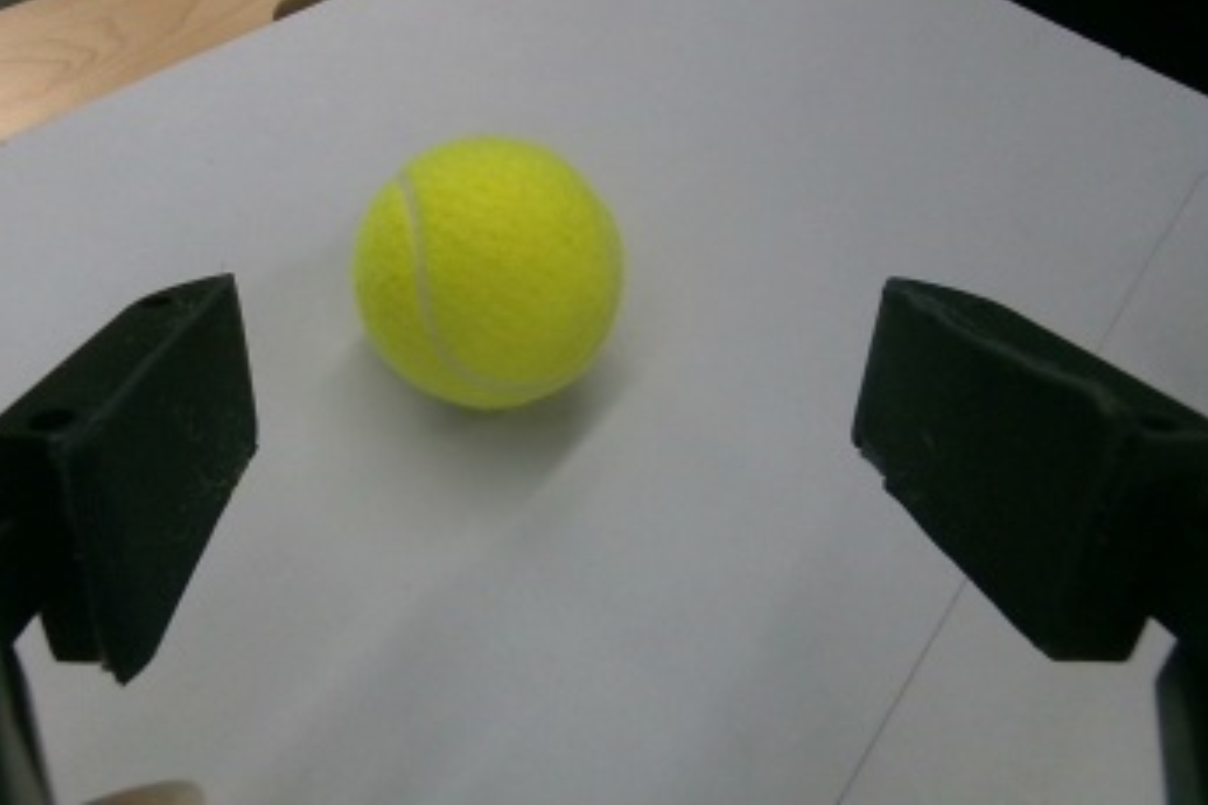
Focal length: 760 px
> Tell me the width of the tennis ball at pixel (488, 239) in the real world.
62 mm.
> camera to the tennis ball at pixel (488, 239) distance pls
163 mm.
